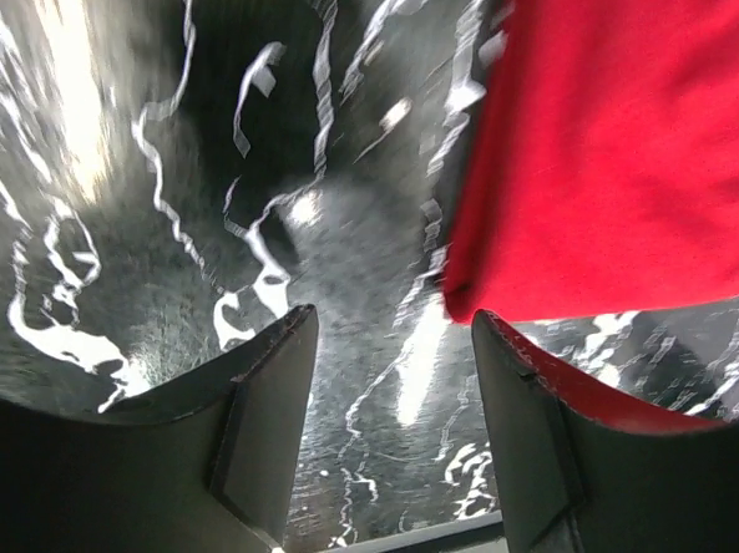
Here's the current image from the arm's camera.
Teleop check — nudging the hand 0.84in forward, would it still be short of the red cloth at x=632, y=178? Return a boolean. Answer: True
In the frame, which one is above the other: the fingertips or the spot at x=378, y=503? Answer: The fingertips
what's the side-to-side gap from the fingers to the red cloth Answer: Right 3.0in
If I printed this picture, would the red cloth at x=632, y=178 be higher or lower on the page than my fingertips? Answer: Higher
